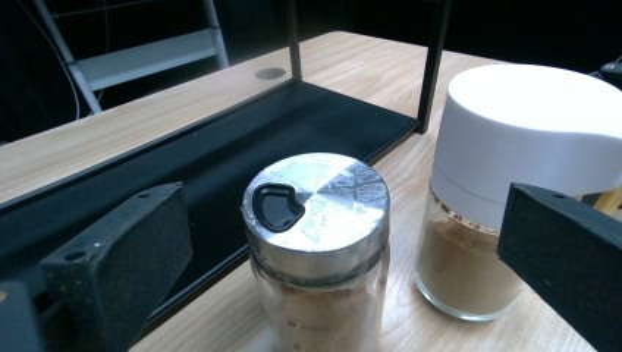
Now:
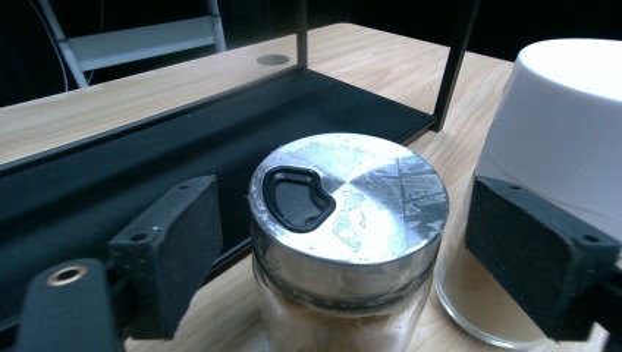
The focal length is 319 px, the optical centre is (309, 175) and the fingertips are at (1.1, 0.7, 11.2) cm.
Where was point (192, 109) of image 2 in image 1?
[199, 126]
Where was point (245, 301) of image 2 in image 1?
[252, 293]
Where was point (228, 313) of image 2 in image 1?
[238, 304]
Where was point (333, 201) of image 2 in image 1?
[303, 208]
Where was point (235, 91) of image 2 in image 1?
[236, 107]
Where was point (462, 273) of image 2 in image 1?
[430, 259]
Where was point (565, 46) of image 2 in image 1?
[491, 74]
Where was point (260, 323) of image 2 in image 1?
[264, 310]
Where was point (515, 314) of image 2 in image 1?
[478, 288]
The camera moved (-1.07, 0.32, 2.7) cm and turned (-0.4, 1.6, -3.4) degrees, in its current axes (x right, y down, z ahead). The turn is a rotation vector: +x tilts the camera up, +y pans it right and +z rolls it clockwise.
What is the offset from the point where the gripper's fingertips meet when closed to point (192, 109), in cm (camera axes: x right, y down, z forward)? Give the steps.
In image 1: (199, 126)
Lens distortion: small
With the camera's turn undone = (199, 126) rotated by (0.4, -1.6, 3.4) degrees = (192, 116)
Parallax in y = 116 - 109 = 7 px, too small to triangulate
Estimated depth ≈ 28.1 cm
Right of the camera = (x - centre x) × depth / focal length = (192 - 309) × 28.1 / 319 = -10.3 cm
Down from the camera = (y - centre y) × depth / focal length = (109 - 175) × 28.1 / 319 = -5.8 cm
Offset = (right, down, depth) - fingertips = (-10.3, -5.8, 28.1) - (1.1, 0.7, 11.2) = (-11.4, -6.5, 16.9) cm
Would the fingertips close on that exact spot? no
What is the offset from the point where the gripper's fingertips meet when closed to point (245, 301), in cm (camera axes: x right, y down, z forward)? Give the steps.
In image 1: (252, 293)
Lens distortion: small, but the shift is too small to rely on once the turn is undone
Estimated depth ≈ 15.7 cm
Right of the camera = (x - centre x) × depth / focal length = (245 - 309) × 15.7 / 319 = -3.1 cm
Down from the camera = (y - centre y) × depth / focal length = (301 - 175) × 15.7 / 319 = 6.2 cm
Offset = (right, down, depth) - fingertips = (-3.1, 6.2, 15.7) - (1.1, 0.7, 11.2) = (-4.2, 5.5, 4.5) cm
Would the fingertips close on that exact spot? no
